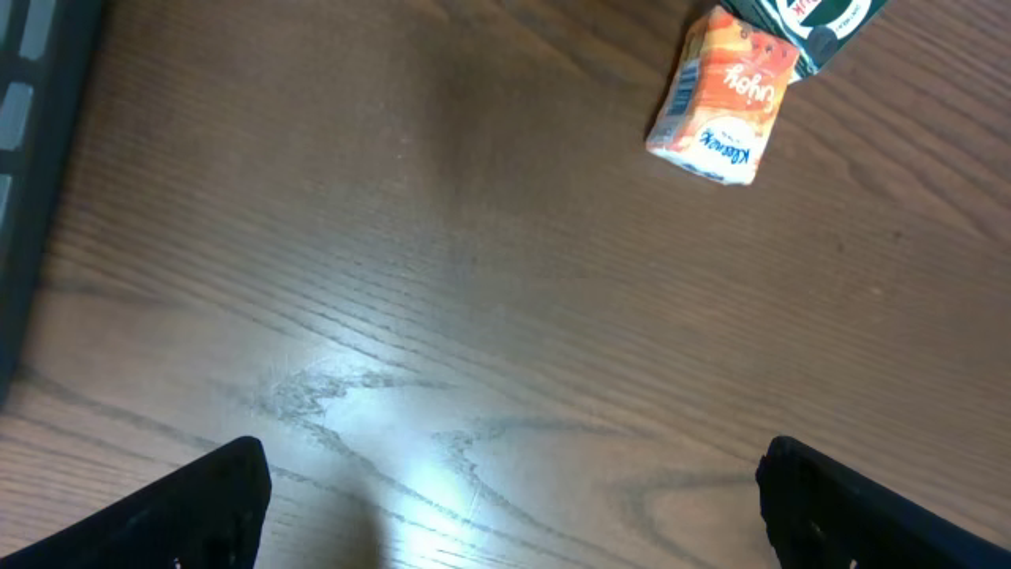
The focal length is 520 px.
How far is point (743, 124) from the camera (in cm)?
25.2
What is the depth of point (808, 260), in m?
0.306
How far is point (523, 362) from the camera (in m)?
0.288
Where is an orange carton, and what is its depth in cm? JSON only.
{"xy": [711, 133], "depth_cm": 25.1}
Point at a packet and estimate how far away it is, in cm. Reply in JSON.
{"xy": [819, 24], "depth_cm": 25.4}
